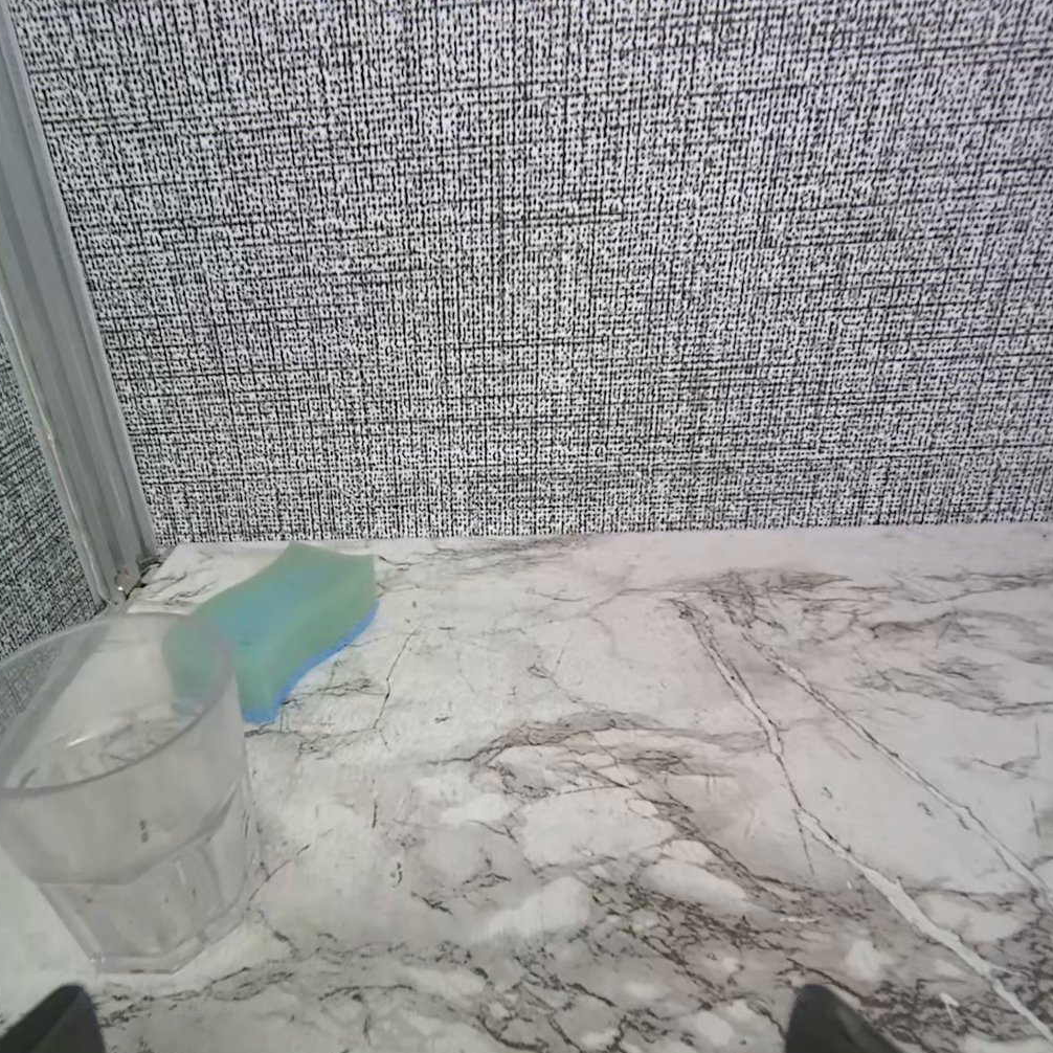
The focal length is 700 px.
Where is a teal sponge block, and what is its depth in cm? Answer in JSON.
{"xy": [288, 614], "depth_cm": 35.7}
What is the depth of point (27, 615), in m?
0.454
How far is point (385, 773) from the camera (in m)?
0.306
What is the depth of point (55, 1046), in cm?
8.4
